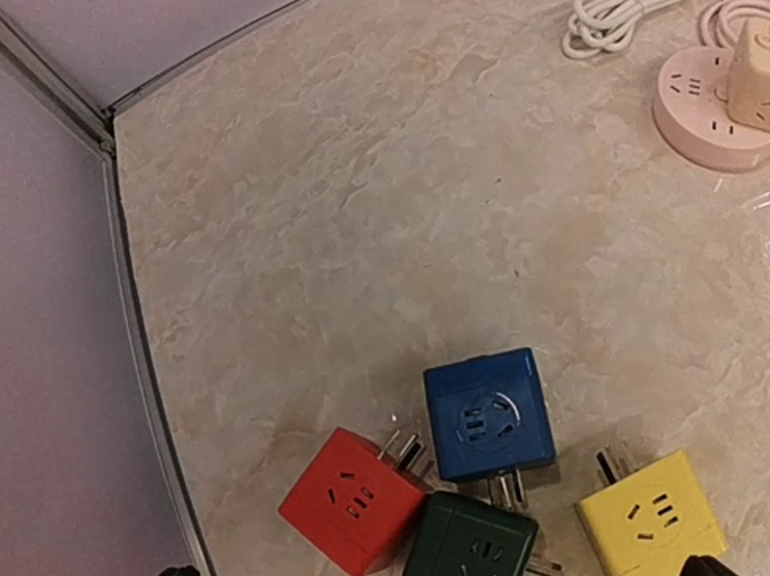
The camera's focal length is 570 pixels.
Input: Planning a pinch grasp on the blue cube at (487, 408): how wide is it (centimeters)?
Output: 6
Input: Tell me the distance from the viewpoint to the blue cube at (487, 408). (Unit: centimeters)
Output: 28
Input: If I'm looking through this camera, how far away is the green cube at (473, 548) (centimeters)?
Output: 26
